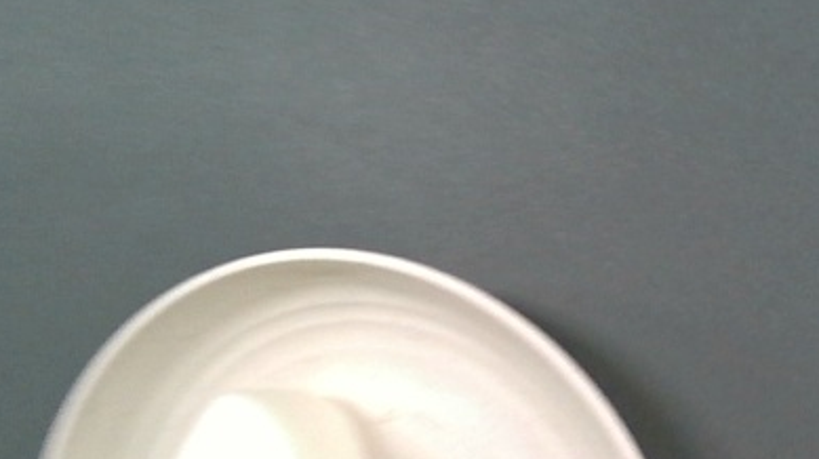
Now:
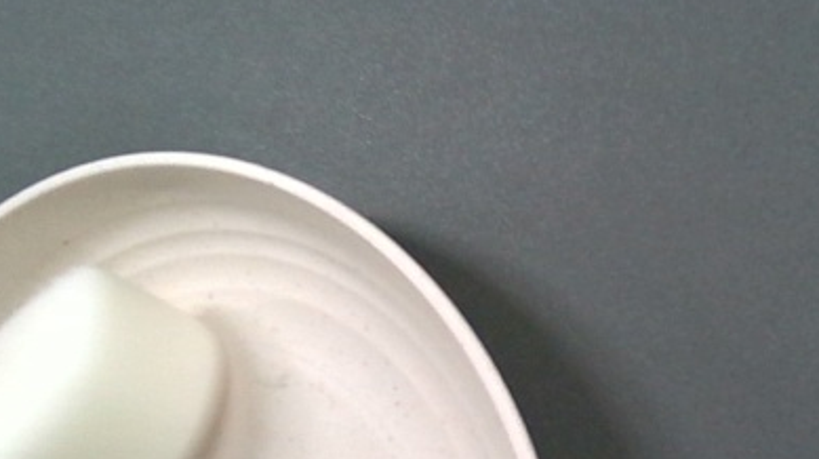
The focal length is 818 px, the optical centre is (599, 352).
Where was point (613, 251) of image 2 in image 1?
[646, 248]
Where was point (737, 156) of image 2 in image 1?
[748, 172]
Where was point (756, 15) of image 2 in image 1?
[764, 57]
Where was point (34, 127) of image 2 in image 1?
[148, 139]
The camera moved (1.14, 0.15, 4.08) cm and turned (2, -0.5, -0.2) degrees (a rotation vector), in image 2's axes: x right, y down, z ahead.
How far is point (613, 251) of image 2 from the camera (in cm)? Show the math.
Same point in image 1: (646, 248)
Lens distortion: small
Corrected for the turn = (646, 248) rotated by (-2, 0.5, 0.2) degrees = (653, 277)
Disparity in x = 653 − 613 = 40 px
Pixels from centre = 653 − 599 = 54 px
Depth = (focal length × move right − pixels from centre × move ahead) / disparity = (818 × 1.14 − 54 × 4.08) / 40 = (932.52 − 220.32) / 40 = 712.2 / 40 = 17.8 cm
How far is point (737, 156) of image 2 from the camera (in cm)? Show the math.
Same point in image 1: (748, 172)
Lens distortion: small
Corrected for the turn = (748, 172) rotated by (-2, 0.5, 0.2) degrees = (755, 202)
Disparity in y = 202 − 156 = 46 px
Pixels from centre = 202 − 352 = -150 px
Depth = (focal length × move down − pixels from centre × move ahead) / disparity = (818 × 0.15 − (-150) × 4.08) / 46 = (122.7 − (-612)) / 46 = 734.7 / 46 = 16.0 cm
